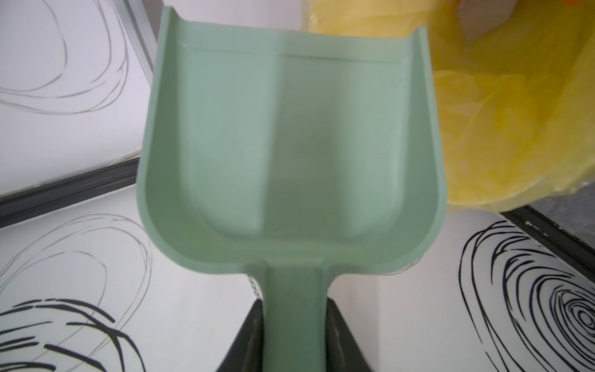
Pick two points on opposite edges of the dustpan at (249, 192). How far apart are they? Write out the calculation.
Real size ~ 13.7 cm
Opposite edges: (138, 183), (445, 208)
Size in pixels = sqrt((445 - 138)**2 + (208 - 183)**2) = 308 px
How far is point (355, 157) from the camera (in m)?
0.127
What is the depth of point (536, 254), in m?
0.341
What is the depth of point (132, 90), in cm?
32.3
